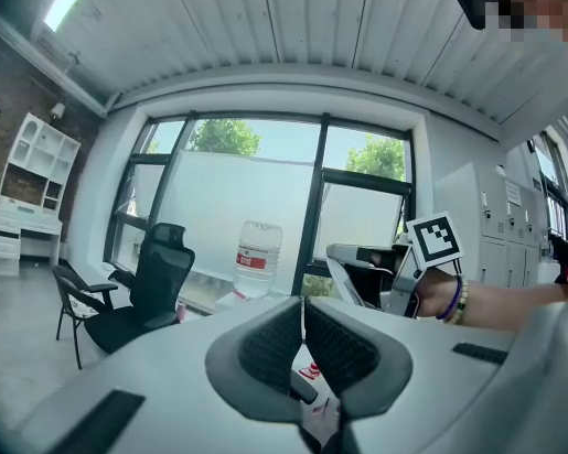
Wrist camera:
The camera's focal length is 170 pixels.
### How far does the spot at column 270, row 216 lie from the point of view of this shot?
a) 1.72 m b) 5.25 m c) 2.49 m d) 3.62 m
a)

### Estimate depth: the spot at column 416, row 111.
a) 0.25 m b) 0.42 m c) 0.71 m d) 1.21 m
d)

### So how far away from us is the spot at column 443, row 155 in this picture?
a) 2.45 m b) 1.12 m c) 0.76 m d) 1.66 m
b)

